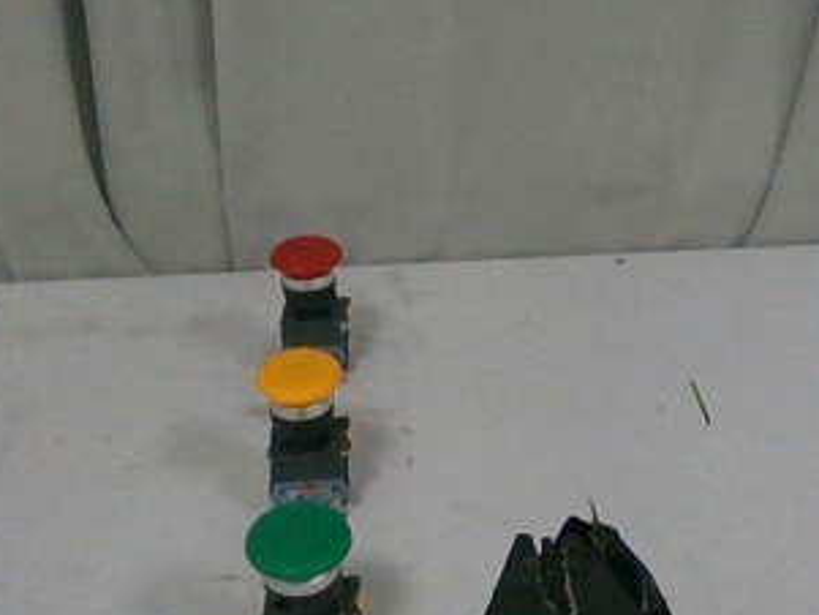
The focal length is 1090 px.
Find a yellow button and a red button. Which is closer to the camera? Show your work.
Yellow button: at (297, 379), depth ≈ 47.7 cm
Red button: at (303, 257), depth ≈ 57.0 cm
Depths: 47.7 < 57.0
Closer: yellow button
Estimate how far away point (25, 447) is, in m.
0.560
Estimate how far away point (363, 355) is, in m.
0.621
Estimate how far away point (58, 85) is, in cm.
60.3
